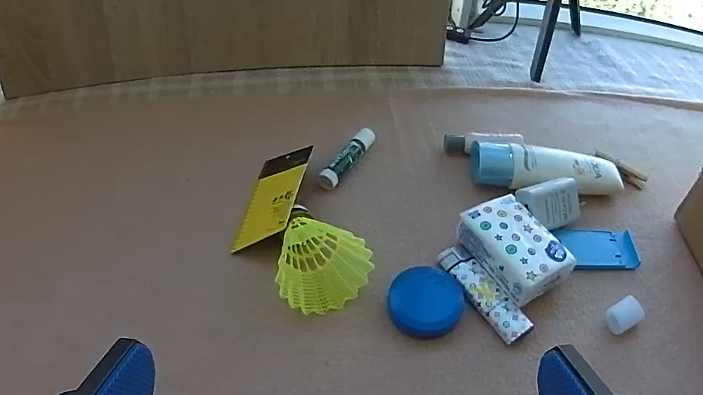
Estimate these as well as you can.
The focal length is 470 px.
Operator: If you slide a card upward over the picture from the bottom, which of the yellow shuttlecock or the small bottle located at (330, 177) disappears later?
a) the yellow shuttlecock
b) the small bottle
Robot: b
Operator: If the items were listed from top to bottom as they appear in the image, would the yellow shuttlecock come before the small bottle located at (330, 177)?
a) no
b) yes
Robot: a
